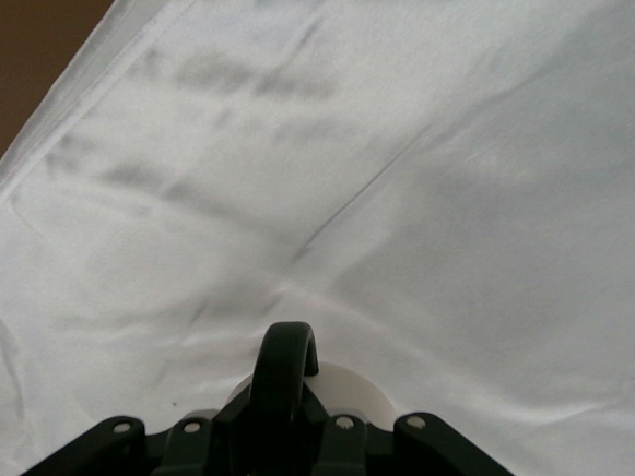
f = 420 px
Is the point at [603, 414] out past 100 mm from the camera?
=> yes
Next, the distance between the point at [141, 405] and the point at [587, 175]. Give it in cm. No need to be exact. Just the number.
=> 34
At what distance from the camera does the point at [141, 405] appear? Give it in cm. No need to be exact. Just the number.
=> 33
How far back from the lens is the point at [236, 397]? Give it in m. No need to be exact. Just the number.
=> 0.13
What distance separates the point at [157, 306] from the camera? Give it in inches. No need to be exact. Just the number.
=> 12
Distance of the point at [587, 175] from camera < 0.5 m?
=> yes
